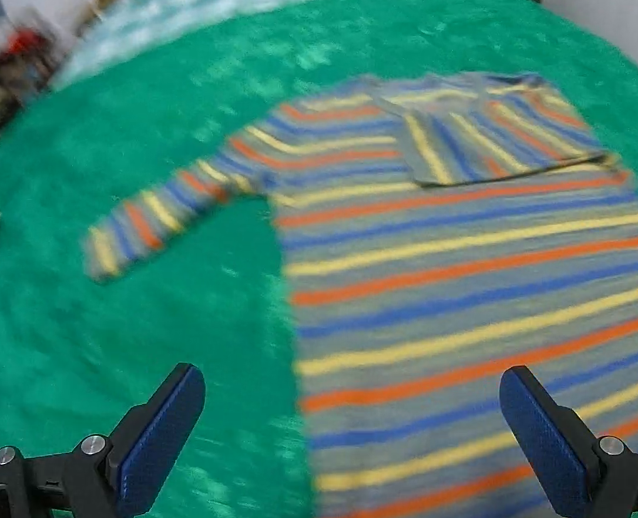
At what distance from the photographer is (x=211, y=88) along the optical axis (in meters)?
0.553

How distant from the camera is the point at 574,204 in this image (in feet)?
0.923

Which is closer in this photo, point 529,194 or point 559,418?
point 559,418

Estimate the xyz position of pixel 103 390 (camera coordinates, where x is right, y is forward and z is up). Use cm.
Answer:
(-18.5, 25.4, -10.9)

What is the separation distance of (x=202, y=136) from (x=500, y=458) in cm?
48.2

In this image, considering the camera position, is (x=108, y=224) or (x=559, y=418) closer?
(x=559, y=418)

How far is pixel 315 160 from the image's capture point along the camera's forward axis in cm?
37.4

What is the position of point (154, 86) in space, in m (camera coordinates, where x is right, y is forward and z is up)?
(-0.351, 0.641, 0.358)

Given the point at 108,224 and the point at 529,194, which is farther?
the point at 108,224

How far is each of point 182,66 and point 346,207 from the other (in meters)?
0.609

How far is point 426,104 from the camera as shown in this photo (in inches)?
15.80

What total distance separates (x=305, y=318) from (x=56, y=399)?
250mm

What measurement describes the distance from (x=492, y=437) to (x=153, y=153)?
20.01 inches

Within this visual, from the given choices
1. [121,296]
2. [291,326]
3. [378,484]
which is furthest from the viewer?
[121,296]

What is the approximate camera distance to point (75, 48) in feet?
3.835

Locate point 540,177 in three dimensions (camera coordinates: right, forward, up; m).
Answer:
(0.222, 0.310, 0.084)

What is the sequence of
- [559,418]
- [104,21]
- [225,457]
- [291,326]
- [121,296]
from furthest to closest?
[104,21] → [121,296] → [291,326] → [225,457] → [559,418]

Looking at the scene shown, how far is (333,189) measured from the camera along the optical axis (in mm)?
341

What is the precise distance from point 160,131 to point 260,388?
434 millimetres

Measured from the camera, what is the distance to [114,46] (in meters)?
1.075

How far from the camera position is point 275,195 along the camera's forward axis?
1.147 ft

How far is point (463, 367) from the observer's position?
220mm
